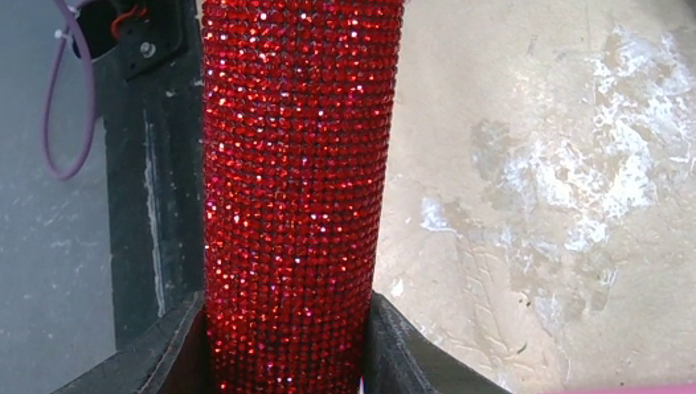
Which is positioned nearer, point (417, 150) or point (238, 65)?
point (238, 65)

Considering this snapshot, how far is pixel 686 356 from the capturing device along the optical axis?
0.892 feet

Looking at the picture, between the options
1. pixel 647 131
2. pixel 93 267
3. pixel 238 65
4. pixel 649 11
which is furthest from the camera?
pixel 93 267

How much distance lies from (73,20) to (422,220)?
42.1 cm

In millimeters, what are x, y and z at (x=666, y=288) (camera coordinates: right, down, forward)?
(150, 44, 285)

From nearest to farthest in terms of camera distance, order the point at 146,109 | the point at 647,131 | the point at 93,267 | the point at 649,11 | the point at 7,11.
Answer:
the point at 647,131
the point at 649,11
the point at 93,267
the point at 146,109
the point at 7,11

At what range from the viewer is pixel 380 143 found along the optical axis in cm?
11.3

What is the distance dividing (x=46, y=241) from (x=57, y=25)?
24.2cm

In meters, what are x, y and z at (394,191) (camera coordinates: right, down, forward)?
(0.028, -0.003, 0.363)

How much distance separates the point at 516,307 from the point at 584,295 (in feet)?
0.109

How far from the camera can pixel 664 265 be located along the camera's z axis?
288 mm

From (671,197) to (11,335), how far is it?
19.54 inches

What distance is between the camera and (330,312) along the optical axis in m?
0.116

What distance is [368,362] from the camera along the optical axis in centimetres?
12.6

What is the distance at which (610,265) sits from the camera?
29.8 cm

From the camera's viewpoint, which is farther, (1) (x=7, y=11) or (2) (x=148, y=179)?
(1) (x=7, y=11)

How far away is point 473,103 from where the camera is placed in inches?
14.17

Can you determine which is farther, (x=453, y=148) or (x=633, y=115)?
(x=453, y=148)

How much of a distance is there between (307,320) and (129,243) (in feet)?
1.194

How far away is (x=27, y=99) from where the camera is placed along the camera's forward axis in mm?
567

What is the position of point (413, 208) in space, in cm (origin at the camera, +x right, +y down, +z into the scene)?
(3.8, 0.7, 35.4)

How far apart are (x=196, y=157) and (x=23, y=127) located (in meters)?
0.244

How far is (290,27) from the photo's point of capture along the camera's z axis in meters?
0.097
